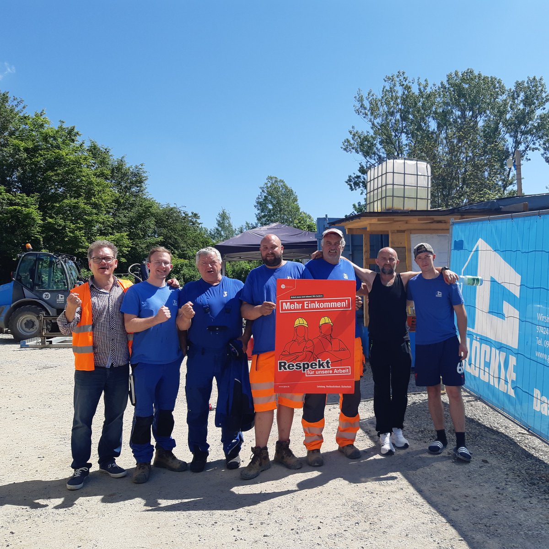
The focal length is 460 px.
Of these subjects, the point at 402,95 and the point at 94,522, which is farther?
the point at 402,95

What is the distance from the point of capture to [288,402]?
163 inches

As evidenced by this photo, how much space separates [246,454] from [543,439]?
105 inches

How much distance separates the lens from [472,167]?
1331 inches

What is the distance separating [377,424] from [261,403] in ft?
4.27

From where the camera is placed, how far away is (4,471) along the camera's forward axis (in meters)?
4.24

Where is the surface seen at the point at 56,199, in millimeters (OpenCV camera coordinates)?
(-12807, -4395, 27047)

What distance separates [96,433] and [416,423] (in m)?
3.70

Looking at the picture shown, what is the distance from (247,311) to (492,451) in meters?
2.72

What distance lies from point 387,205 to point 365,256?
114 centimetres

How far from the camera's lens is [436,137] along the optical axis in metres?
37.8

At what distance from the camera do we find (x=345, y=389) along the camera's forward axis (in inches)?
162

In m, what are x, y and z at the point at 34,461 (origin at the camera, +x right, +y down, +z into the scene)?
(-2.33, 1.82, 4.46)

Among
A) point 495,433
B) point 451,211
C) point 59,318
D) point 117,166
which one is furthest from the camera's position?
point 117,166

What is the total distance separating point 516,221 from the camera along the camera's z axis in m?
4.50

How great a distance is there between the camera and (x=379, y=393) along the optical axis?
15.0 ft

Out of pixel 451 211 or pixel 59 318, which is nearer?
pixel 59 318

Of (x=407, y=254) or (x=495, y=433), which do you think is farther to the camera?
(x=407, y=254)

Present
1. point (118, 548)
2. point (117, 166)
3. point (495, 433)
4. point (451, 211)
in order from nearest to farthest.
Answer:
point (118, 548)
point (495, 433)
point (451, 211)
point (117, 166)

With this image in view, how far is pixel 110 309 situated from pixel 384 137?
127 feet

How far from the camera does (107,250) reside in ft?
13.2

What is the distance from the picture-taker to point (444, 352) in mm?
4418

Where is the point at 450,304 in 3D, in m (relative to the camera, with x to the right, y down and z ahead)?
(1.69, 0.29, 4.43)
